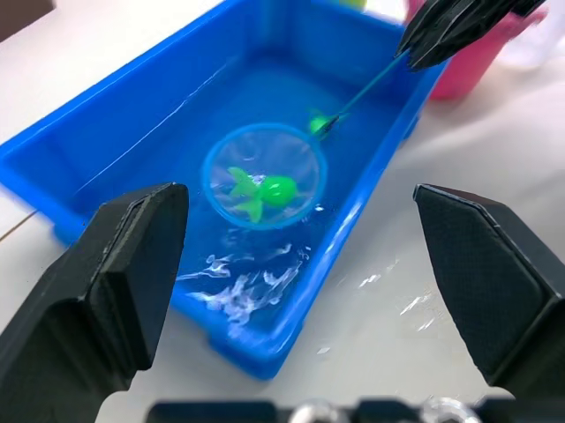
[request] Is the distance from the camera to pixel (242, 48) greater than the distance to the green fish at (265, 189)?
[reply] yes
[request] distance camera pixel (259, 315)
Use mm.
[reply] 219
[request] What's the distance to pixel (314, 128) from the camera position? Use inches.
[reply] 11.8
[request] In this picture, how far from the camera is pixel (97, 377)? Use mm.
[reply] 61
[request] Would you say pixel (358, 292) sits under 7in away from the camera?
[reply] no
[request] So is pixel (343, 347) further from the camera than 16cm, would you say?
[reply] yes
